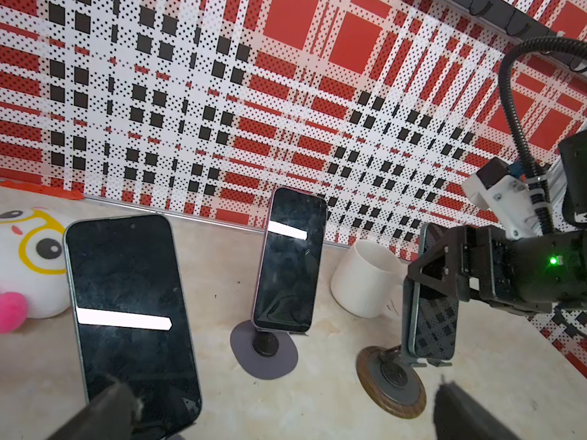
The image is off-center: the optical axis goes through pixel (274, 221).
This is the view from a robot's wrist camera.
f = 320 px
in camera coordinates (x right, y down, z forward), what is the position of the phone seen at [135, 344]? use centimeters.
(-10.1, 7.8, 21.9)
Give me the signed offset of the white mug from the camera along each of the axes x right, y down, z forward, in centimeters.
(12.6, 7.0, 46.7)
